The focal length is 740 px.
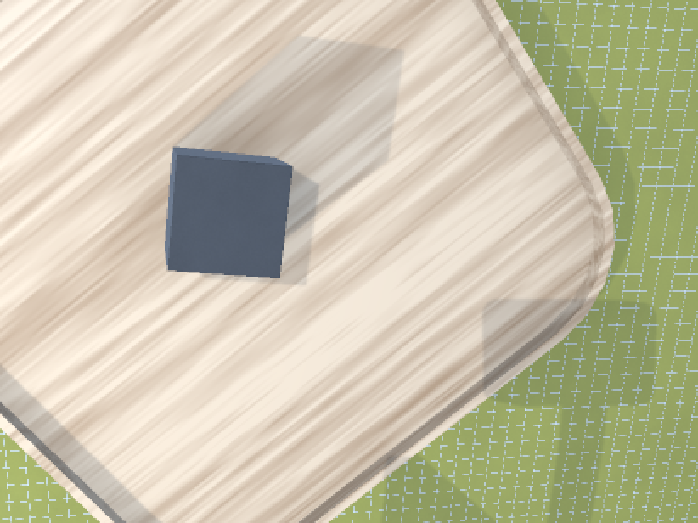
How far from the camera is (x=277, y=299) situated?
0.368 m

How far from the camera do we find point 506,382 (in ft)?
1.314

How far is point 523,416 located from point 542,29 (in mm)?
204

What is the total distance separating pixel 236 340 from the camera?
0.367 m

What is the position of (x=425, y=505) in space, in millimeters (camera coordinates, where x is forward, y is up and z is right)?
(420, -138, 43)

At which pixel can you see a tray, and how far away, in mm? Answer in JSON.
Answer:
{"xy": [65, 187], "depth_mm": 330}

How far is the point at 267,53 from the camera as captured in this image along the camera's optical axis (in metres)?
0.342

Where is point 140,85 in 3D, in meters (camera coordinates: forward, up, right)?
(0.330, 0.079, -0.094)

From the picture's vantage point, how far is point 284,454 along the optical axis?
38.7 cm

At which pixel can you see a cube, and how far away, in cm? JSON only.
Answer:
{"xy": [226, 213], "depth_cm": 30.4}

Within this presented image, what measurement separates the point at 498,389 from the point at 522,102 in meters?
0.147

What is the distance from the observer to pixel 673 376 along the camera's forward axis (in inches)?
17.45

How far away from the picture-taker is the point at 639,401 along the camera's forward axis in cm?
44.1

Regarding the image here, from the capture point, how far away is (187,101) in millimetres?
336
